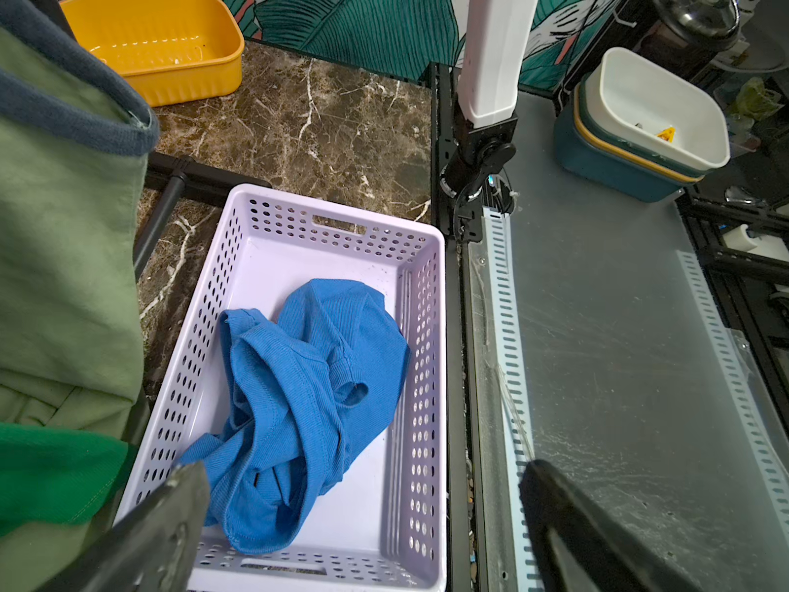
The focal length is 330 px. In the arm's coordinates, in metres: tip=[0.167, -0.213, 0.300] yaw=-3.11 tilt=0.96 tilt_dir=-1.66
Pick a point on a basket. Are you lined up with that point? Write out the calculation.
Basket: at (371, 541)
Going straight down, the gripper lands at: (320, 472)
Gap right in the picture ≈ 0.055 m
Gap up in the picture ≈ -0.059 m
Picture right, in the arm's axes = (cos(yaw), sin(yaw)) = (cos(-3.11), sin(-3.11)) = (-1.000, -0.032)
Picture up, in the arm's axes = (-sin(yaw), cos(yaw)) = (0.032, -1.000)
Move = gap right × picture right + gap up × picture up = 0.055 × (-1.000, -0.032) + (-0.059) × (0.032, -1.000) = (-0.057, 0.057) m
Target = tip + move = (0.167, -0.213) + (-0.057, 0.057) = (0.110, -0.156) m
Distance to move = √((-0.057)² + 0.057²) = 0.081 m
Lined up (within 0.02 m)? 0.081 ≥ 0.02, so no
